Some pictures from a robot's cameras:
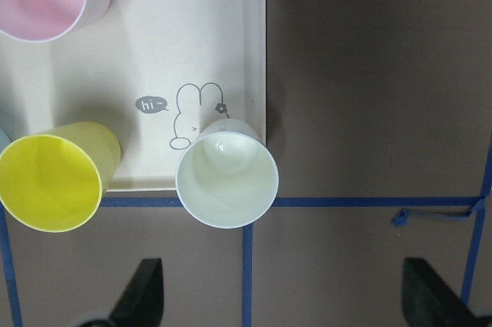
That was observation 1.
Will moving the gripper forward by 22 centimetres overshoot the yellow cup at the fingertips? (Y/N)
Y.
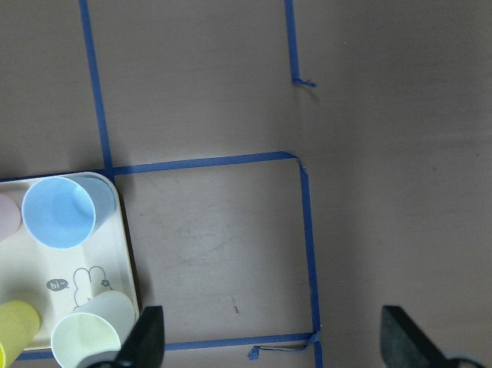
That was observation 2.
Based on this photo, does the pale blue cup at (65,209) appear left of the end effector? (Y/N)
Y.
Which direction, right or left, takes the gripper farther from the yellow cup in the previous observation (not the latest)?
Right.
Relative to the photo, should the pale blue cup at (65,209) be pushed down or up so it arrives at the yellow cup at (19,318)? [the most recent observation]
Down.
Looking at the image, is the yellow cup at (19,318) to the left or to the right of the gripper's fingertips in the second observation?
Left.
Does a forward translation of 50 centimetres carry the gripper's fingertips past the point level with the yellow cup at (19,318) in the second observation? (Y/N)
Y.
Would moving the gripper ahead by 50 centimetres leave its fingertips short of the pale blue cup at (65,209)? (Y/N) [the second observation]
N.
